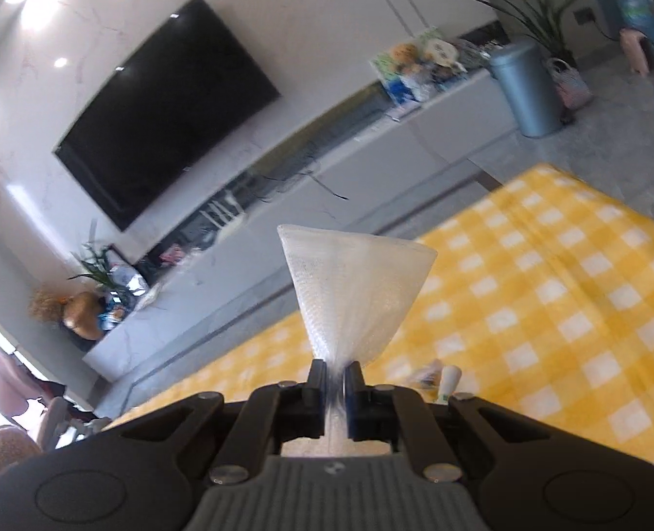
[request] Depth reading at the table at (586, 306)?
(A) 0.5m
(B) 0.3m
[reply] (B) 0.3m
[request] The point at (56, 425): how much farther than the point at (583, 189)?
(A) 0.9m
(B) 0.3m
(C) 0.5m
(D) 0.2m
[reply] (A) 0.9m
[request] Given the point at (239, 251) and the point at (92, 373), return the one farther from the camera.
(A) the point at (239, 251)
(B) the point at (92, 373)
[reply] (B) the point at (92, 373)
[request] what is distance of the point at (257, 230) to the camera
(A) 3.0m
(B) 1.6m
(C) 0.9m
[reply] (B) 1.6m
